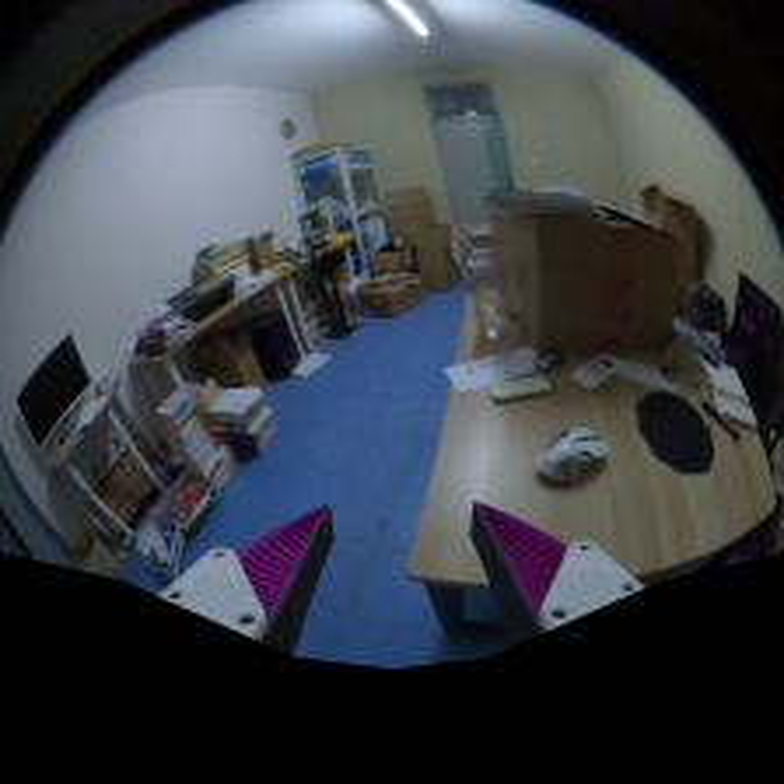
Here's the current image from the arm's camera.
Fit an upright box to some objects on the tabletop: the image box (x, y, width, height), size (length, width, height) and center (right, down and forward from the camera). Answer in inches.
white computer mouse: [536, 427, 73, 56], [4.6, 2.5, 1.8], [10.3, 3.7, 14.9] in

